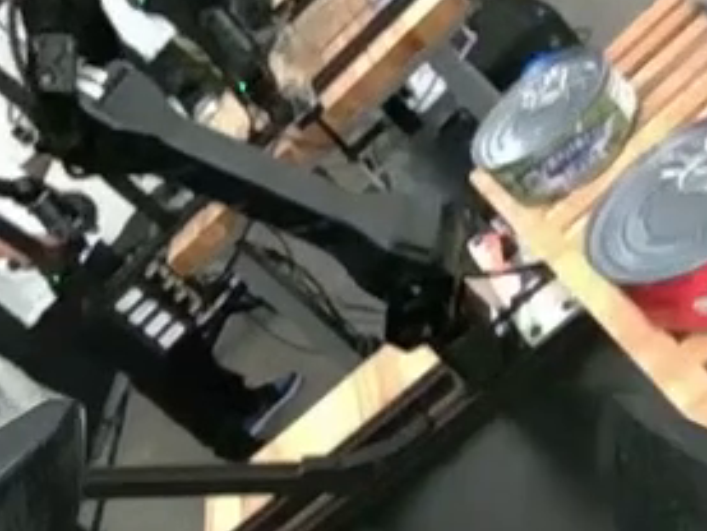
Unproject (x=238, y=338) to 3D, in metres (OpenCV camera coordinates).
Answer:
(-0.305, 0.192, 2.164)

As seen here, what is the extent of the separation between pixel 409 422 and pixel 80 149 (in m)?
0.34

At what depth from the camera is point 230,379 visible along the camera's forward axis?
2064 millimetres

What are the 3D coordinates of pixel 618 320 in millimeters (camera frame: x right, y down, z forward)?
(109, 23, 355)

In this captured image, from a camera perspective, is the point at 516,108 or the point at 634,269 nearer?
the point at 634,269

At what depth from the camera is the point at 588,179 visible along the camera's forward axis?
434 millimetres

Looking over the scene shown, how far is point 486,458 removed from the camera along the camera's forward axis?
626mm

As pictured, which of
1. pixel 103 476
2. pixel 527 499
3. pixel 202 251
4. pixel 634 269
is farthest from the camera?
pixel 202 251

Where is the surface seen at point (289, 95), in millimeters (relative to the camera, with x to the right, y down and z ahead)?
(-136, -347, 1727)

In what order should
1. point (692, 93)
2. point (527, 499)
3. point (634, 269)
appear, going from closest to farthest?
1. point (634, 269)
2. point (692, 93)
3. point (527, 499)

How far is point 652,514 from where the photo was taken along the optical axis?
9.6 cm

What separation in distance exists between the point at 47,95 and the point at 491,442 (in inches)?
15.81

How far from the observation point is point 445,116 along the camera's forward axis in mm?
2692

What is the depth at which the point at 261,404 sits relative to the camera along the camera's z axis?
2.07 m

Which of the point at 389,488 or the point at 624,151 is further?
the point at 389,488

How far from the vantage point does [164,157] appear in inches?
22.62

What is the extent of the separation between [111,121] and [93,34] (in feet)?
0.20

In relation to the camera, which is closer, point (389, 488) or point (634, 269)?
point (634, 269)

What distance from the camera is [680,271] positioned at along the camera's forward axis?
30.0 cm

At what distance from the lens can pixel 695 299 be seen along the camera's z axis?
11.91 inches

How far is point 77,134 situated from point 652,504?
520 millimetres

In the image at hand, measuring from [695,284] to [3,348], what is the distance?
3.77m

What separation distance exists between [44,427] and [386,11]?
165.7 cm
